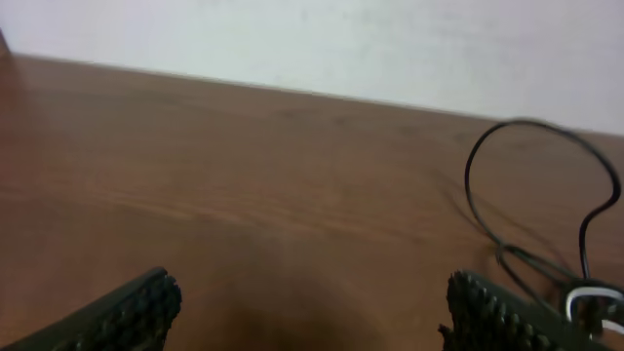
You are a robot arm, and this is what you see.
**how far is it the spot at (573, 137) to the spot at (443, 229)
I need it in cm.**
About 44.3 centimetres

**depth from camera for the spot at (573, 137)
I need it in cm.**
About 59.0 centimetres

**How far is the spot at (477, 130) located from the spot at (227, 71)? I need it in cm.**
About 46.0 centimetres

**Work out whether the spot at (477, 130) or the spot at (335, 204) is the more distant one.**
The spot at (477, 130)

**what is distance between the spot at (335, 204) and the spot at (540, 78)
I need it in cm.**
About 49.3 centimetres

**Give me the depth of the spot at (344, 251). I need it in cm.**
About 30.5 centimetres

